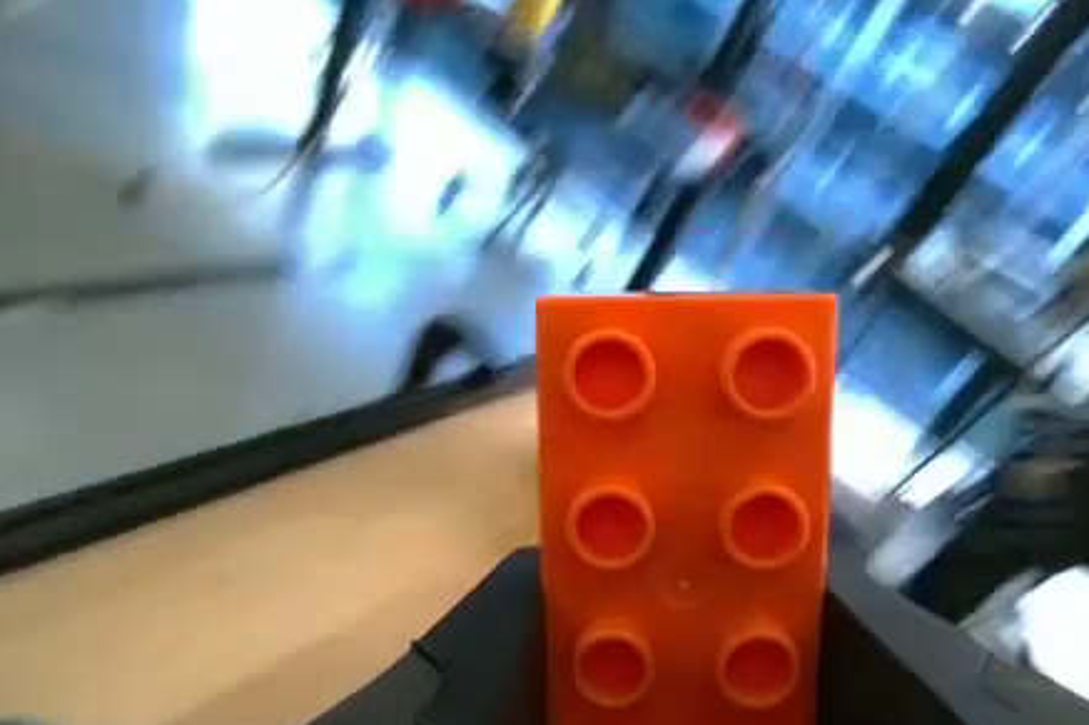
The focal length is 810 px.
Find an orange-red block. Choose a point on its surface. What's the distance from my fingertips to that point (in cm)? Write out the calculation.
Where the fingertips would meet: pixel (678, 592), depth ~ 11.0 cm
Orange-red block: pixel (686, 556), depth ~ 8.8 cm
Ahead = object depth - fingertip depth = 8.8 - 11.0 = -2.2 cm
Right of the fingertips ~ -0.1 cm
Down from the fingertips ~ -0.8 cm
Straight-line distance = sqrt(ahead**2 + right**2 + down**2) = sqrt((-2.2)**2 + (-0.1)**2 + (-0.8)**2) = 2.3 cm
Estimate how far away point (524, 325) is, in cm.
288.1
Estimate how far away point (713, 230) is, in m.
3.546
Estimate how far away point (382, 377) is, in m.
2.243
